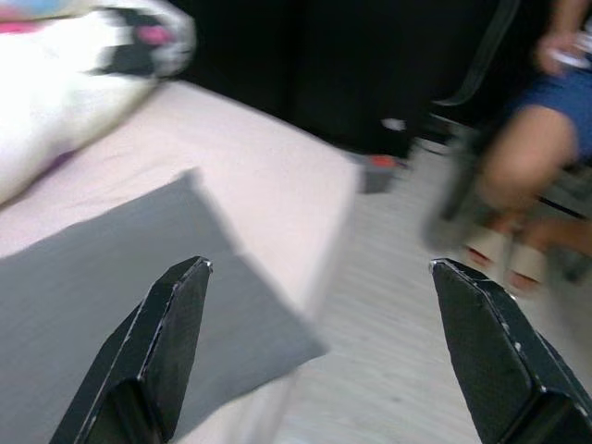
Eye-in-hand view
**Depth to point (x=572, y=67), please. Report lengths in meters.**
0.875 meters

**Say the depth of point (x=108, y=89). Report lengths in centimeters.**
63.0 centimeters

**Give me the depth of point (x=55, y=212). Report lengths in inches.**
20.8 inches

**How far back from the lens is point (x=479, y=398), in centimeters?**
8.0 centimeters

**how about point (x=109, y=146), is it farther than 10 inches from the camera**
yep

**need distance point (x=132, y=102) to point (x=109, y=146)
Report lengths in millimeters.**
103 millimeters

